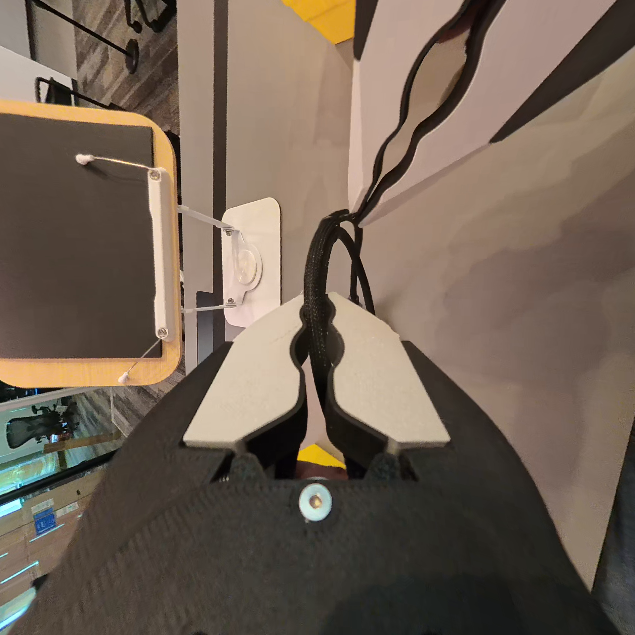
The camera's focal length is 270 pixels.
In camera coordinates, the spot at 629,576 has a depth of 0.23 meters.
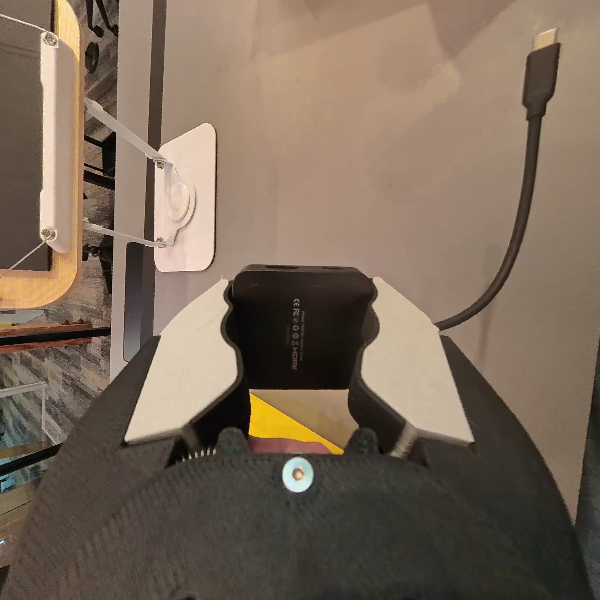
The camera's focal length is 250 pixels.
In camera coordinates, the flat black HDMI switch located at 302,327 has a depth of 0.11 meters.
